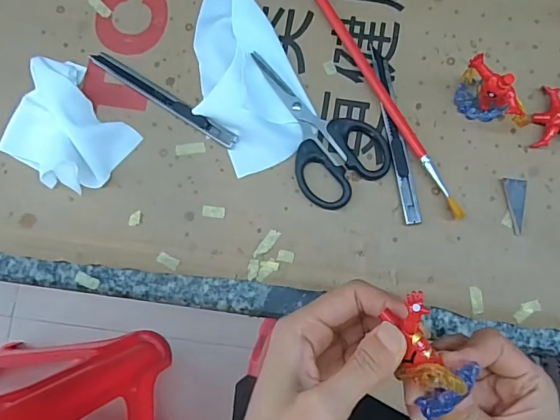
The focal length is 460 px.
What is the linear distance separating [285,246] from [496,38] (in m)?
0.22

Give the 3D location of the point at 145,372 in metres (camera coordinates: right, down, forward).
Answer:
(-0.270, 0.333, 0.969)

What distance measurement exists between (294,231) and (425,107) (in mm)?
132

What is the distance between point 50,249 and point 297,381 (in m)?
0.22

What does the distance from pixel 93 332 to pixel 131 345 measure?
0.24 m

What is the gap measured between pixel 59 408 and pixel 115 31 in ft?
2.01

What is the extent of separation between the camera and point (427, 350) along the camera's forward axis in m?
0.21

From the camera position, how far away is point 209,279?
0.34 m

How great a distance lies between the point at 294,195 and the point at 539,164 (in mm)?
178

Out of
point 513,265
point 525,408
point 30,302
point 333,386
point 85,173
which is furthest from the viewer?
point 30,302

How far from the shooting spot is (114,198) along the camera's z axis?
1.125 feet

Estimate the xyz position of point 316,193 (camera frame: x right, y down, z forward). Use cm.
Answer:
(2.7, -1.2, 32.4)

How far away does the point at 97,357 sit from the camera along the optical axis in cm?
92.4

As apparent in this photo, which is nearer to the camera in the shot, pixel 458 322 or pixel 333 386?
pixel 333 386

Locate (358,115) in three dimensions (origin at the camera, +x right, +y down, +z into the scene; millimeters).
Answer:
(59, -70, 334)

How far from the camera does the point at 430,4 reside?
0.34 meters

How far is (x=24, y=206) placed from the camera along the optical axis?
0.35 metres

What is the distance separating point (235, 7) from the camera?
0.35 m

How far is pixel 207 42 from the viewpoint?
34.9 cm

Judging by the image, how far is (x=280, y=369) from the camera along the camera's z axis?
219 millimetres

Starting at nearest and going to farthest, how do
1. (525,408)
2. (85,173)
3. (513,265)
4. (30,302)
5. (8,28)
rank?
1. (525,408)
2. (513,265)
3. (85,173)
4. (8,28)
5. (30,302)

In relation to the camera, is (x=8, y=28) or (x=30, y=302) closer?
(x=8, y=28)

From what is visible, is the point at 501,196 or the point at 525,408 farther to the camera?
the point at 501,196
